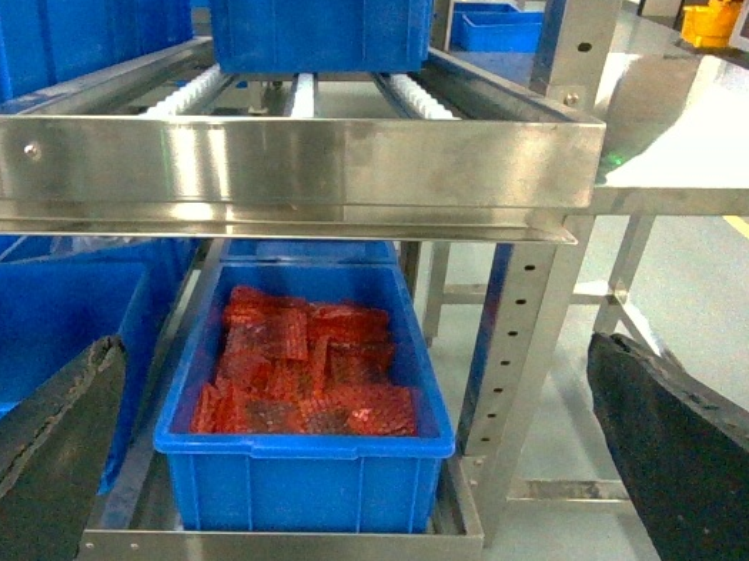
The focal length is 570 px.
<question>Looking at the blue crate seen at (x=316, y=483), how wide is it?
A. 76 centimeters B. 8 centimeters C. 17 centimeters D. 35 centimeters</question>
<answer>D</answer>
<question>Quick one: depth of the blue crate seen at (x=316, y=483)?
A. 145 centimeters B. 70 centimeters</question>
<answer>B</answer>
